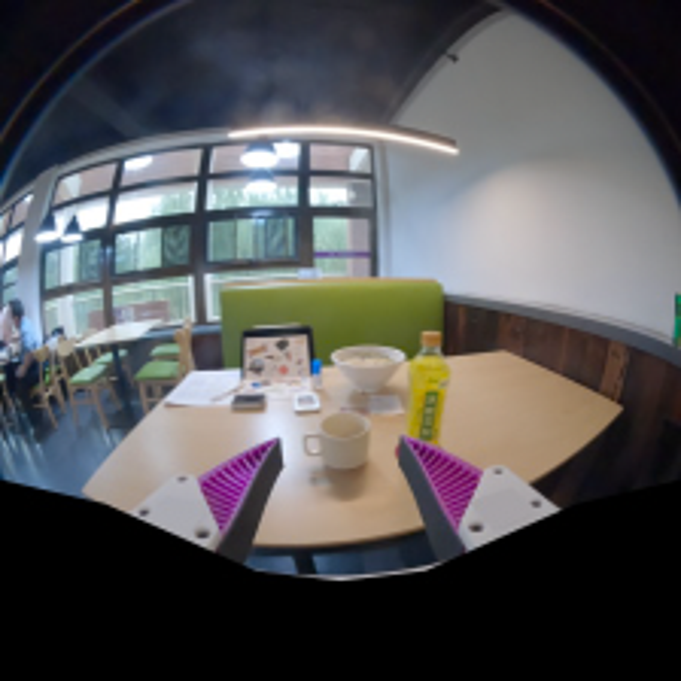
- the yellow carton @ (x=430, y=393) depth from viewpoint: 38.0 cm
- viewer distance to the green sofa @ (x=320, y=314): 148.2 cm
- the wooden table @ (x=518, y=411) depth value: 54.7 cm
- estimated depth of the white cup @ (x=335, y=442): 38.9 cm
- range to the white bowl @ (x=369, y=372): 66.0 cm
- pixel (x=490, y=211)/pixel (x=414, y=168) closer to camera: Pixel (x=490, y=211)
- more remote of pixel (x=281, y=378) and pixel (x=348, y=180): Pixel (x=348, y=180)
